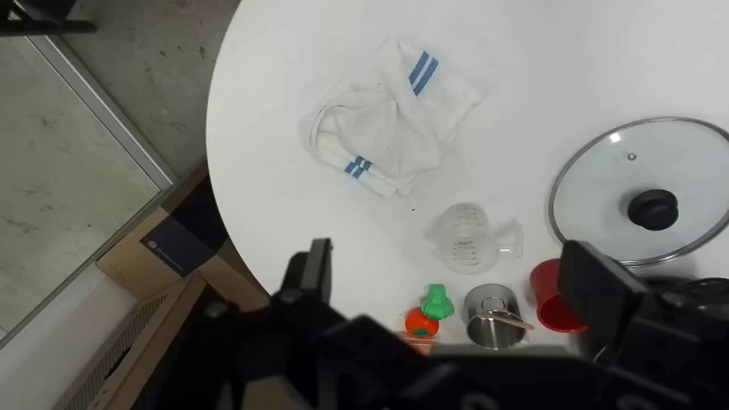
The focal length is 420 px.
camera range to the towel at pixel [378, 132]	58.5 cm
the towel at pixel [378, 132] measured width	21.2 cm
